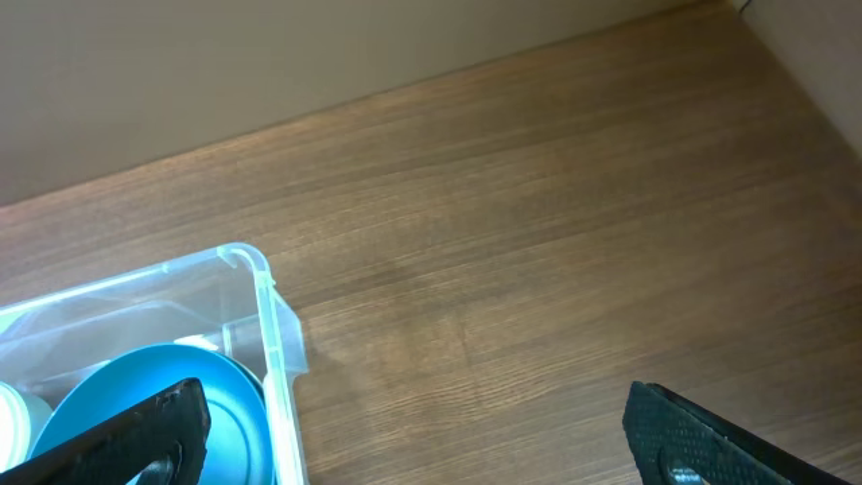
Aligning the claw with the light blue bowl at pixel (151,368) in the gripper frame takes 23.7 centimetres left and 18.2 centimetres down.
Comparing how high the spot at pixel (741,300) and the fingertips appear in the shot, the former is higher.
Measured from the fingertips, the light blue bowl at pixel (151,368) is 37.0 centimetres away.
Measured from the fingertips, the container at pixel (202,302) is 33.9 centimetres away.
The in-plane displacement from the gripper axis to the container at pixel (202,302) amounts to 19.4 centimetres left and 13.2 centimetres down.
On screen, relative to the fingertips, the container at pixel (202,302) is higher.
